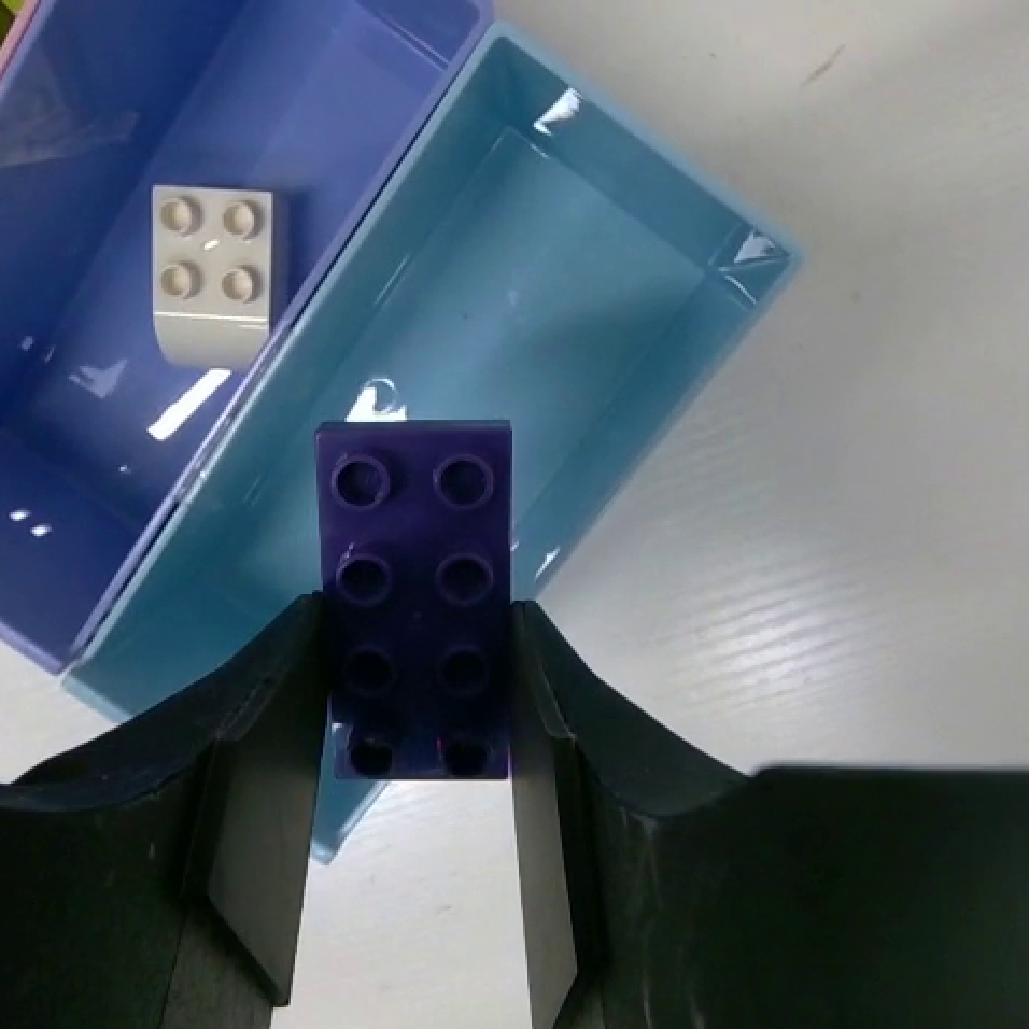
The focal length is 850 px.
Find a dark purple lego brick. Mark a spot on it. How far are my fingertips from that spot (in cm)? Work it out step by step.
Where the fingertips would meet: at (418, 619), depth ≈ 14.9 cm
Dark purple lego brick: at (412, 494), depth ≈ 13.2 cm
Forward = object depth - fingertip depth = 13.2 - 14.9 = -1.7 cm
Right of the fingertips ≈ 0.0 cm
Down from the fingertips ≈ -2.2 cm
Distance = √(forward² + right² + down²) = √((-1.7)² + 0.0² + (-2.2)²) = 2.8 cm
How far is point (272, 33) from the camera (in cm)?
22.1
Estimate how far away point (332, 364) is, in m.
0.225
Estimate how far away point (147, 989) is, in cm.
6.6
